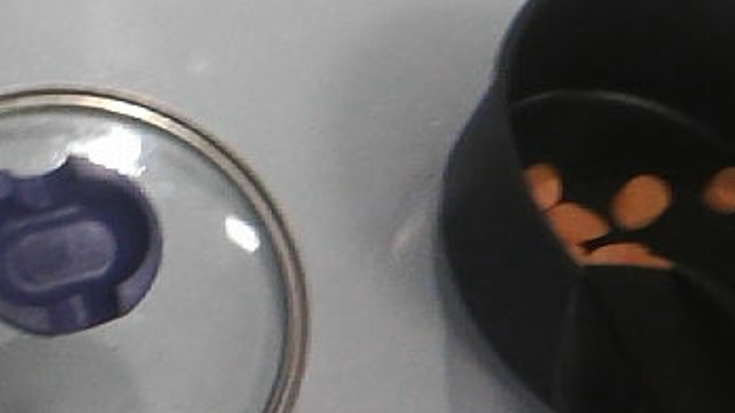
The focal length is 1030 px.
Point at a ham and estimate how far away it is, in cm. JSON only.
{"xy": [628, 220], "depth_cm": 40.6}
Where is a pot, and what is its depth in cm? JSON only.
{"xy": [660, 175], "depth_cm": 42.3}
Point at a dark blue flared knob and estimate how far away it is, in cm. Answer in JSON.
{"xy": [66, 325], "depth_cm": 30.2}
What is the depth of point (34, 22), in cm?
42.7
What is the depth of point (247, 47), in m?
0.436
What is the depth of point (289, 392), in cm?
34.6
